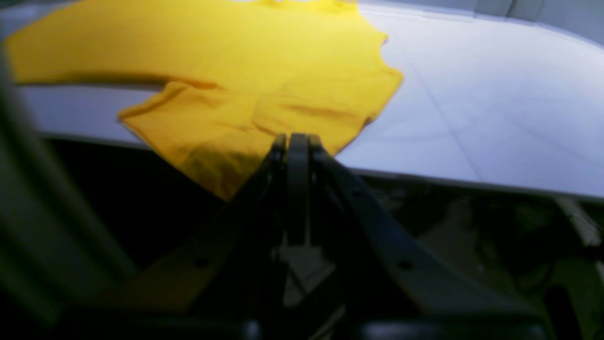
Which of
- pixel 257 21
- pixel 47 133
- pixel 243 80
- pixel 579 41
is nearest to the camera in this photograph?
pixel 47 133

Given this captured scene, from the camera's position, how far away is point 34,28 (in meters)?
0.381

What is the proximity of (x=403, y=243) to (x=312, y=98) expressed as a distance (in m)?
0.276

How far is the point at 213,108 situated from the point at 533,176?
0.340 m

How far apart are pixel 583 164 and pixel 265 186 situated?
382mm

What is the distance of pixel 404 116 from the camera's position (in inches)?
12.38

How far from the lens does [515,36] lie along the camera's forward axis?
2.080ft

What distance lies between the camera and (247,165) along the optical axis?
0.232 metres

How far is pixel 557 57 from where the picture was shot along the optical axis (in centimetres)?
55.3

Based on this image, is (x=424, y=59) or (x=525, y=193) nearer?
(x=525, y=193)

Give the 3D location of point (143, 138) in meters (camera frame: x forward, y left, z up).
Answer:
(0.242, 0.150, 0.030)

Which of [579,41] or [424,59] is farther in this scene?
[579,41]

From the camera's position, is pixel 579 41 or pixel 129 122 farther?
pixel 579 41

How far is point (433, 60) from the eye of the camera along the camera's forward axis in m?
0.462

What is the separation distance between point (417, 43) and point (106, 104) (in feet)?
1.747

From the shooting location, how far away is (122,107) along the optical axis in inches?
10.91

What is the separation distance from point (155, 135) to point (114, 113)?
0.221 feet

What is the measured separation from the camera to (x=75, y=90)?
0.948 feet

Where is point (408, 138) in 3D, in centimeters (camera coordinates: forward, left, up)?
(28.2, -11.5, 3.5)

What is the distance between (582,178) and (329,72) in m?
0.317

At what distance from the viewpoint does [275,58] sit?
39.6 centimetres

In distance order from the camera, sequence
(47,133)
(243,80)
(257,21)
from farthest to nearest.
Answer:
1. (257,21)
2. (243,80)
3. (47,133)

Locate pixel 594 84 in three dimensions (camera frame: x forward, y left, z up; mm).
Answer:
(471, -544, 160)
